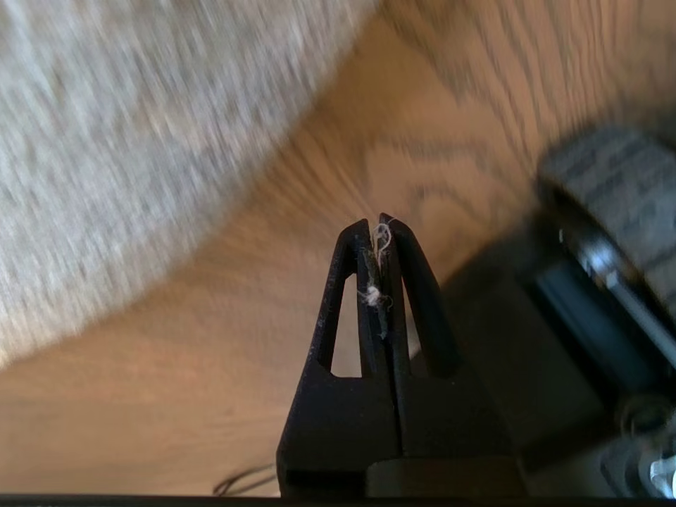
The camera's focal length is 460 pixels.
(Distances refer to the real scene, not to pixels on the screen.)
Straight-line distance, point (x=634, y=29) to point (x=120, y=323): 36.3 cm.
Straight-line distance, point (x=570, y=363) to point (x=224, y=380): 29.4 cm.
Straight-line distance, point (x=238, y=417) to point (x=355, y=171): 38.2 cm.
